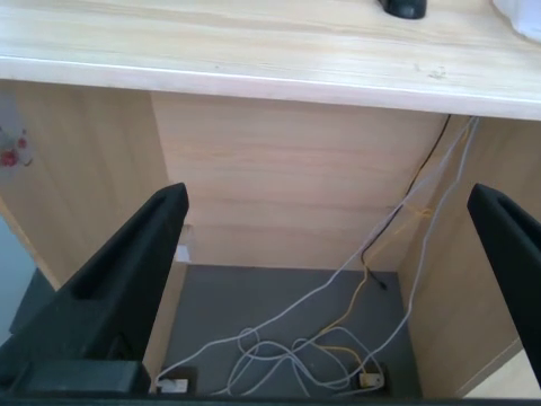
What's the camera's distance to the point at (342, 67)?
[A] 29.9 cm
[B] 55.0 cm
A
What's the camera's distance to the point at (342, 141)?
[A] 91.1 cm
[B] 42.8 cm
A
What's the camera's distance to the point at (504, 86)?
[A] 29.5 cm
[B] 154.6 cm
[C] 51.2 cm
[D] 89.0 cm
A
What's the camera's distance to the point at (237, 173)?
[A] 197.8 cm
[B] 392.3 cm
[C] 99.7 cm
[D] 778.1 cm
C
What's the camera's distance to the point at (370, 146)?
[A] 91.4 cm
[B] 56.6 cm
A
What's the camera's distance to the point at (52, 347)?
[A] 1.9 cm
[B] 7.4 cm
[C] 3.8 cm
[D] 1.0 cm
B
